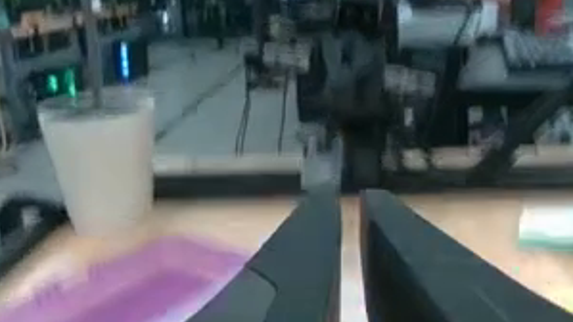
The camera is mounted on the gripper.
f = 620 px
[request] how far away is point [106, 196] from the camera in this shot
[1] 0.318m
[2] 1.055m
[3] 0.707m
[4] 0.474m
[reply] [3]
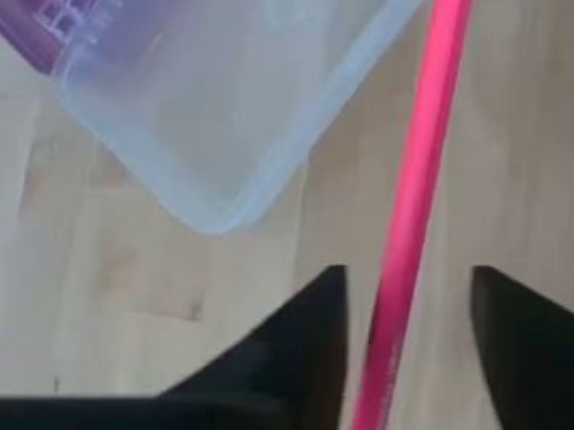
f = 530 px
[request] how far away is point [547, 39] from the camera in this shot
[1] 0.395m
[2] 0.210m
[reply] [2]
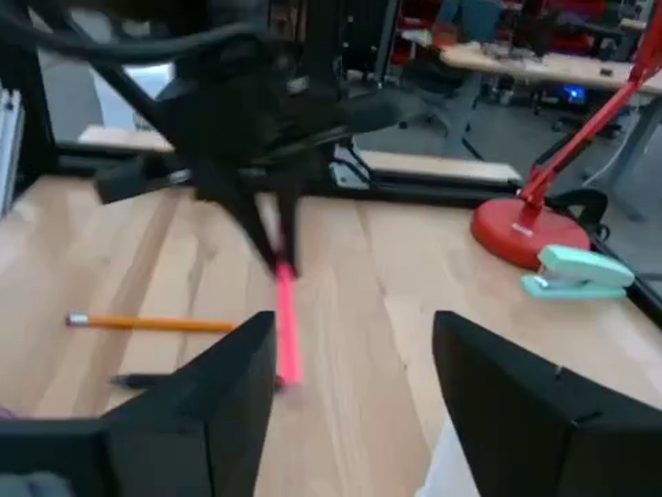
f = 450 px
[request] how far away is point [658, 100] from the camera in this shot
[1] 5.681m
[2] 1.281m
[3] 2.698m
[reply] [3]
